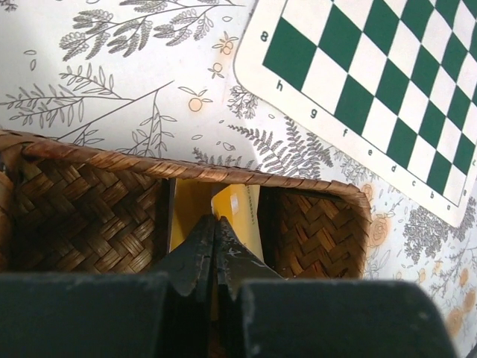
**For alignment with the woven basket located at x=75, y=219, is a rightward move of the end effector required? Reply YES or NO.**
NO

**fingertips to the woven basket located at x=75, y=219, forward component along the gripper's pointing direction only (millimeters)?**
7

